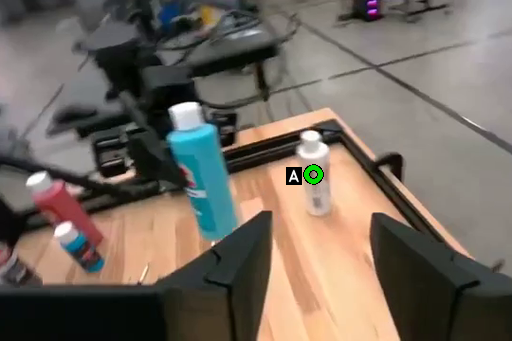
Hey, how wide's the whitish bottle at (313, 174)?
4.4 cm.
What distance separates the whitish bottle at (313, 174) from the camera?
51.0 cm.
